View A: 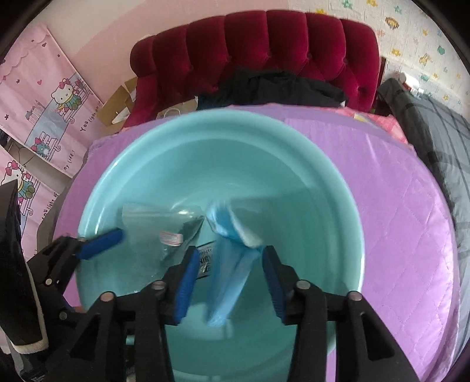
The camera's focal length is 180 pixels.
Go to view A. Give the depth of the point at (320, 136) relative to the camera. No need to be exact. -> 23 cm
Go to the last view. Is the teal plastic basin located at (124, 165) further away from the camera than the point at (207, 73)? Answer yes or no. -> no
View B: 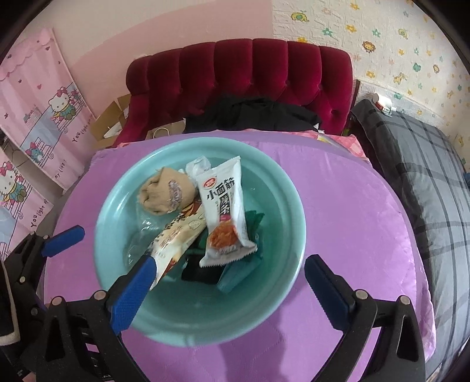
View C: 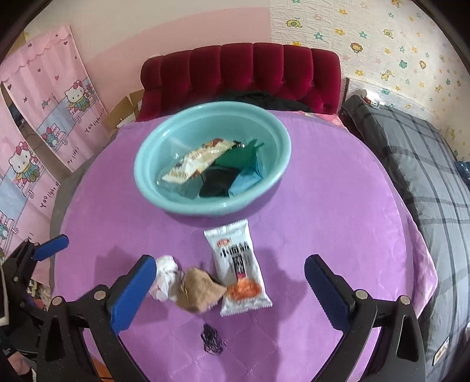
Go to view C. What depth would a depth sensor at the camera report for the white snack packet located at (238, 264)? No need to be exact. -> 25 cm
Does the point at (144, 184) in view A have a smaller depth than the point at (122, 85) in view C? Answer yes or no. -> yes
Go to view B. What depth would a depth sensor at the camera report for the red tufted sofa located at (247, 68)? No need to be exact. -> 68 cm
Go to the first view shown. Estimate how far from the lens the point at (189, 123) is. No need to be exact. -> 17 cm
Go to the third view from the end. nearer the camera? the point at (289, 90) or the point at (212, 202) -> the point at (212, 202)
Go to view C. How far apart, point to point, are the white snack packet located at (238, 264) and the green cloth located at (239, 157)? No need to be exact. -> 18 cm
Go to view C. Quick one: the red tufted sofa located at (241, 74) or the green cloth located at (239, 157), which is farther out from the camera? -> the red tufted sofa
